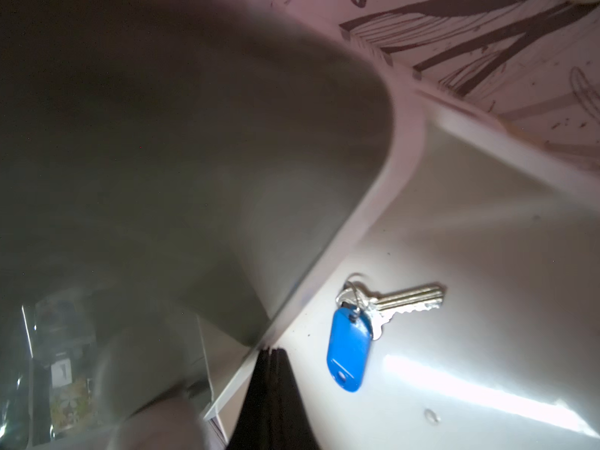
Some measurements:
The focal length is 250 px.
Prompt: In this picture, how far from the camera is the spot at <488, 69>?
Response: Roughly 155 mm.

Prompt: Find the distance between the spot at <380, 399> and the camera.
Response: Looks like 133 mm.

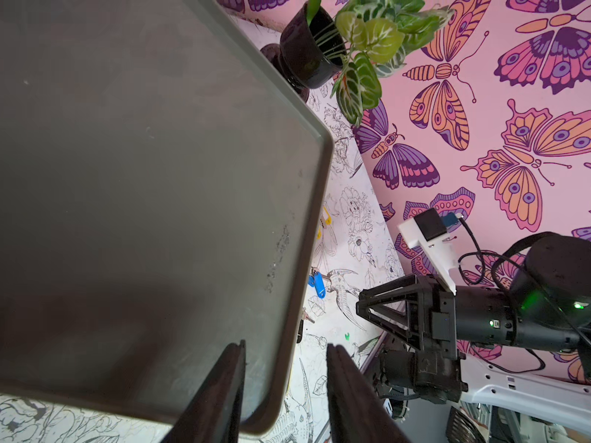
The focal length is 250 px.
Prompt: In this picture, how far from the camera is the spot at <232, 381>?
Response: Roughly 70 mm.

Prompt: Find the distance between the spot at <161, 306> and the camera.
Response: Looks like 104 mm.

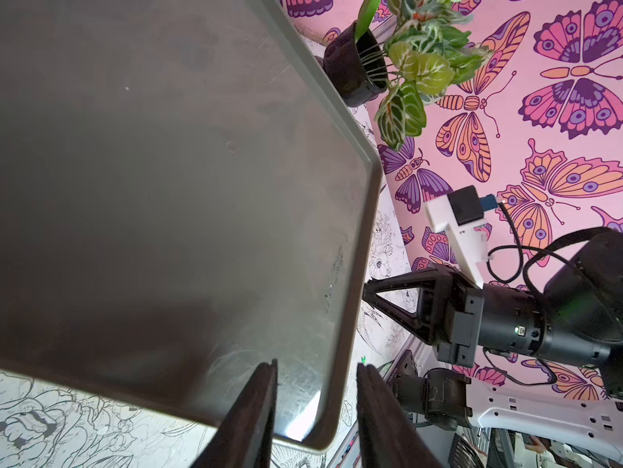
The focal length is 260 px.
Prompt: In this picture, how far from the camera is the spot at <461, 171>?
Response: Roughly 666 mm.

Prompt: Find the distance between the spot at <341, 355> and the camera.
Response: Looks like 154 mm.

